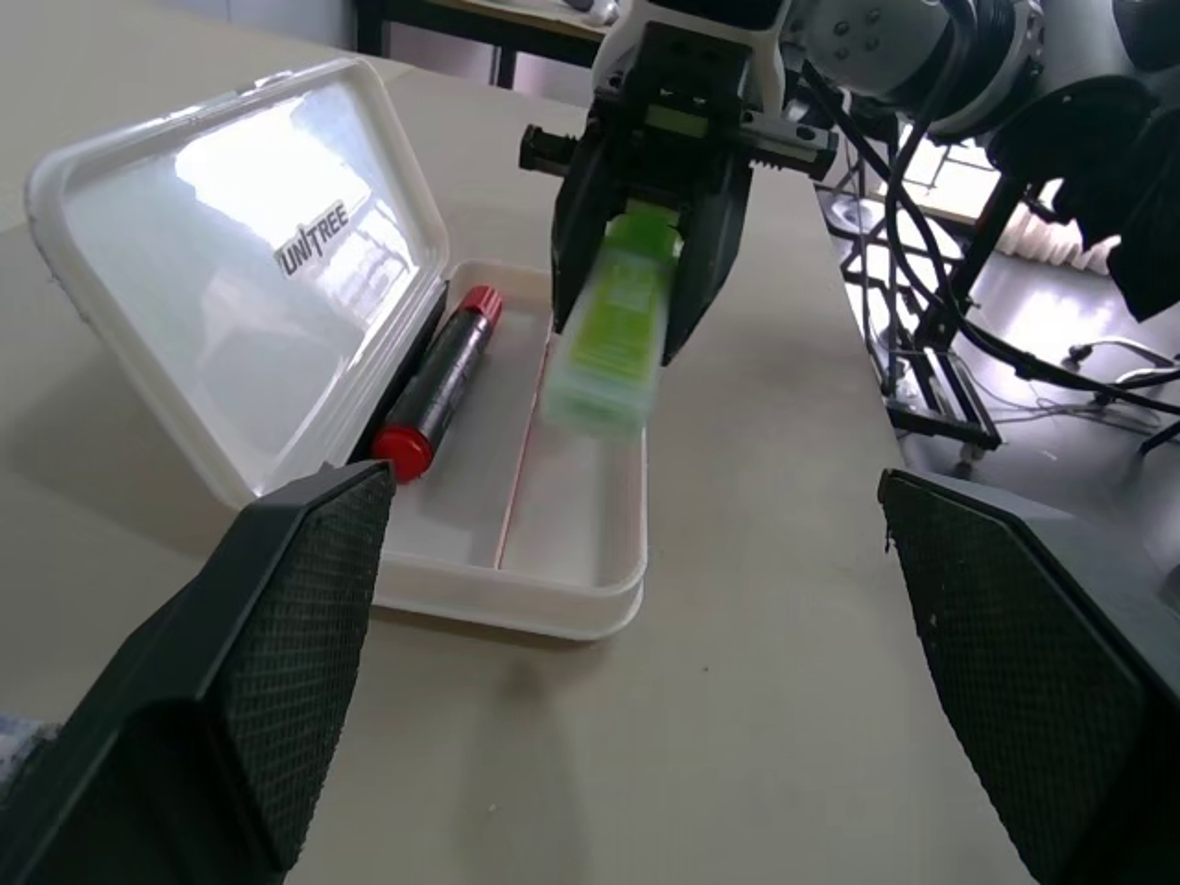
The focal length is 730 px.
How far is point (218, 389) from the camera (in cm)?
17.4
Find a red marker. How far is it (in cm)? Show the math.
Location: (436, 380)
Edge pixels: (417, 370), (461, 393)
Size in pixels = √((461 - 417)² + (393 - 370)²) = 50 px
True size ≈ 1.7 cm
Depth = focal length × true size / size in pixels = 730 × 1.7 / 50 = 24.8 cm
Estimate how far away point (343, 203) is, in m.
0.257
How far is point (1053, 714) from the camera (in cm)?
6.6
